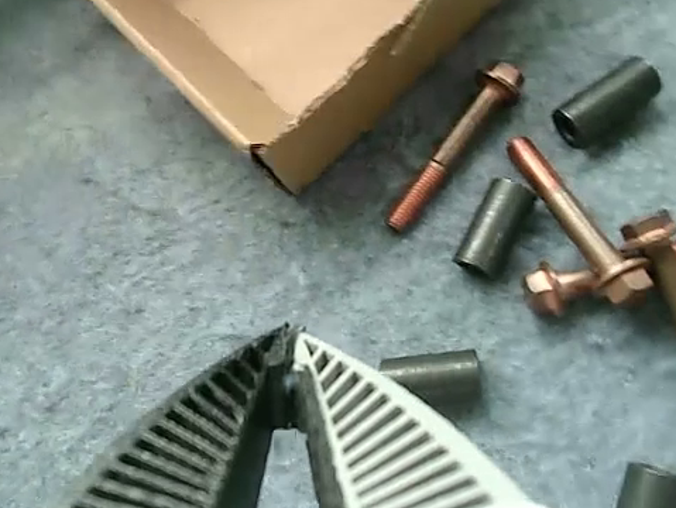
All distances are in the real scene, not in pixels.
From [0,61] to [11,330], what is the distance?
0.457ft

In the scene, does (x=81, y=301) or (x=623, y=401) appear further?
(x=81, y=301)

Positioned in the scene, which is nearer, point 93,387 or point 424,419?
point 424,419

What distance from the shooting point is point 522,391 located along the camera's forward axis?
0.739 ft

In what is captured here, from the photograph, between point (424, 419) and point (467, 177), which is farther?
point (467, 177)

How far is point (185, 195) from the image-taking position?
272mm

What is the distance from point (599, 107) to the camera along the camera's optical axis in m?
0.228

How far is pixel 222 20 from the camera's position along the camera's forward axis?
11.40 inches

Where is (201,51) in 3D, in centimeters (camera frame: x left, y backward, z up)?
(5.8, -26.9, 8.6)

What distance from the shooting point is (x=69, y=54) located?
1.008ft

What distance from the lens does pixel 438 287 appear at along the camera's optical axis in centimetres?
24.0

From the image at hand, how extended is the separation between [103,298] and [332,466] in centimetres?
20.0

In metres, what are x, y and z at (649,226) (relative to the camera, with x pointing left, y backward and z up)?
(-0.100, -0.208, 0.009)

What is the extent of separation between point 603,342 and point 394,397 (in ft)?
0.474

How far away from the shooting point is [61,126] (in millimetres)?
296

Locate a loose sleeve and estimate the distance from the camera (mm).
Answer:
[433, 377], 218 mm

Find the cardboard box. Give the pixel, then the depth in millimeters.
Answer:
(418, 47), 242 millimeters

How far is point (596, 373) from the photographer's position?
0.222 m

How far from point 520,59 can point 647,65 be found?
1.85 inches
